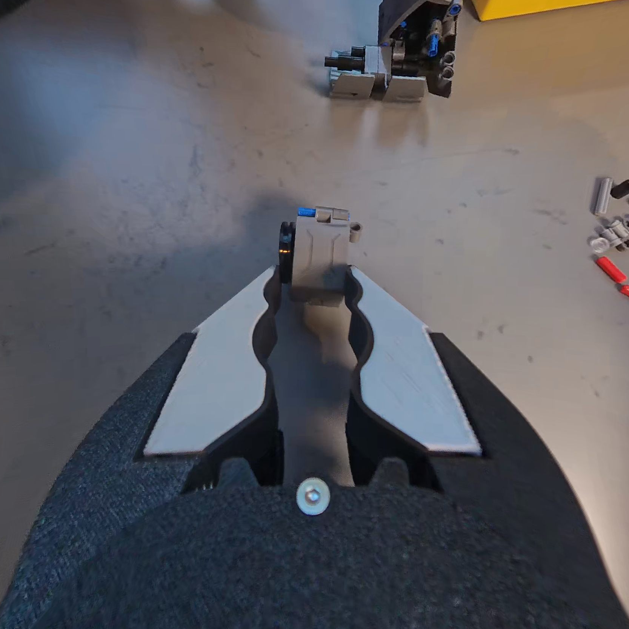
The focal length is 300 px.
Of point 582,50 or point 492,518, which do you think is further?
point 582,50

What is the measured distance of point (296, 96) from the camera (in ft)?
0.60

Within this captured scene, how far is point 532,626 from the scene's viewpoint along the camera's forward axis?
0.04m

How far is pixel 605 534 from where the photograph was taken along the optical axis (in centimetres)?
14.3

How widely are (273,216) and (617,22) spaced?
0.27 meters

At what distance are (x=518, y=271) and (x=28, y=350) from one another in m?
0.26

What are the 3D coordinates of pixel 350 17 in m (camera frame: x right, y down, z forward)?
(0.024, -0.202, 0.194)

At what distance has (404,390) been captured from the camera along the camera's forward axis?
7.6cm

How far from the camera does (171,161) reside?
0.17 meters

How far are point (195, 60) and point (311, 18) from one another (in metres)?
0.08

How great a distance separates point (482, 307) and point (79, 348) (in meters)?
0.21

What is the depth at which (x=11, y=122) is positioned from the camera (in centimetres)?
17.8

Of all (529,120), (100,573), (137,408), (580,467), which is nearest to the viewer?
(100,573)

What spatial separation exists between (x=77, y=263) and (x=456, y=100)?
9.56 inches

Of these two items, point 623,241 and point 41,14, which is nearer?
point 623,241

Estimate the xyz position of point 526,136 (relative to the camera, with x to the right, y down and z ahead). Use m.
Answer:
(0.130, -0.110, 0.179)

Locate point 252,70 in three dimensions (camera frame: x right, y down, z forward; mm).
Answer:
(-40, -157, 186)

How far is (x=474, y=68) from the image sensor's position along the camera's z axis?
0.19 meters

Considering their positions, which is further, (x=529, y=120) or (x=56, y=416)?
(x=529, y=120)

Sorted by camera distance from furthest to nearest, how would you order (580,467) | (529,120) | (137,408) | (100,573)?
(529,120), (580,467), (137,408), (100,573)

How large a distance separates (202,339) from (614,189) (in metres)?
0.23

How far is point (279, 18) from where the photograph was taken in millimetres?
194

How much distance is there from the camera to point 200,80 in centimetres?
18.5
